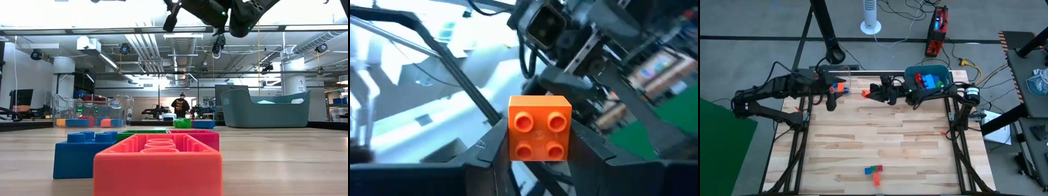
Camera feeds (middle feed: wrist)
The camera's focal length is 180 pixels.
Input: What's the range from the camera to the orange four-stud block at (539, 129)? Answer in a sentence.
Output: The range from the camera to the orange four-stud block at (539, 129) is 9.2 cm.
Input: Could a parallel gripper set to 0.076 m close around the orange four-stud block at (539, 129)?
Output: Yes
